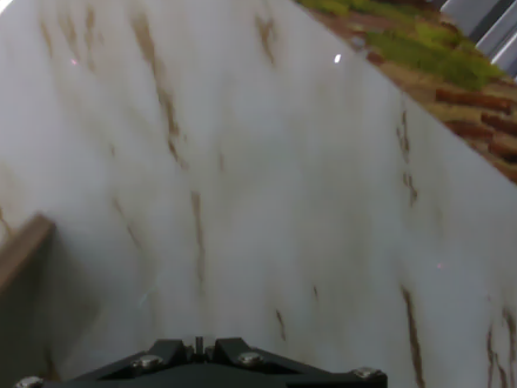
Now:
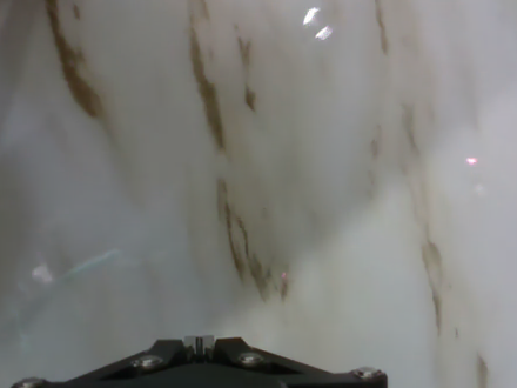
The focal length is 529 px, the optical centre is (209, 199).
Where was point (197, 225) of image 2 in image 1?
out of view
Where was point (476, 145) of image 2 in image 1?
out of view
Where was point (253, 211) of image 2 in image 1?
out of view
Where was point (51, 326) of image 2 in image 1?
out of view
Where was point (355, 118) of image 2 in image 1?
out of view
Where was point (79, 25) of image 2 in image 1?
out of view
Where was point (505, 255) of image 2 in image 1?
out of view
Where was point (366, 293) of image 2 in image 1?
out of view
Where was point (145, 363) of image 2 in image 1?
on the gripper
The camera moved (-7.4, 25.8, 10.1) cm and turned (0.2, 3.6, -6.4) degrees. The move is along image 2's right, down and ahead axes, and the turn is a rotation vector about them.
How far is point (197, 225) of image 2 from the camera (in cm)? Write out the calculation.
In image 1: out of view, so can't triangulate
Depth ≈ 29.8 cm
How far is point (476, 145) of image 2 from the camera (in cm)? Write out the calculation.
In image 1: out of view, so can't triangulate
Depth ≈ 30.7 cm
